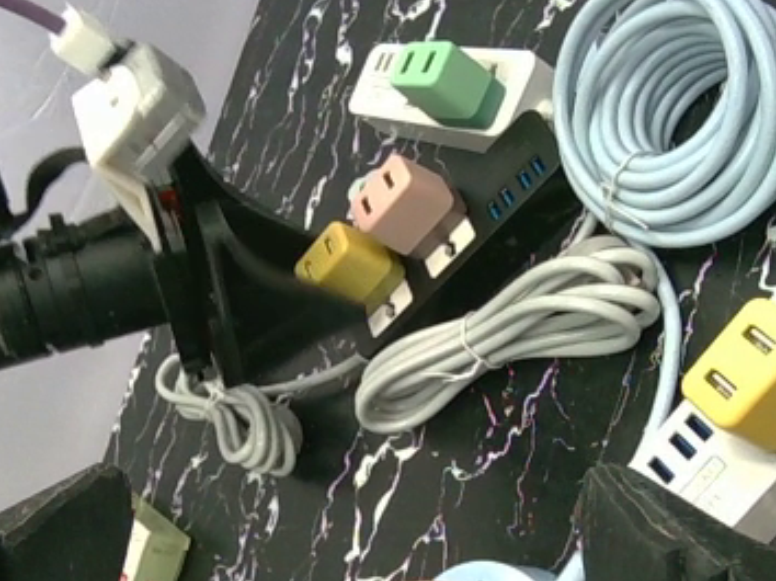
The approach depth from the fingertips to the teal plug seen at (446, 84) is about 30.0 cm.
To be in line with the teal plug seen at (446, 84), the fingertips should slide 3.6 cm to the right.
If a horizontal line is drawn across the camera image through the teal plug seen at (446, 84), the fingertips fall below it.
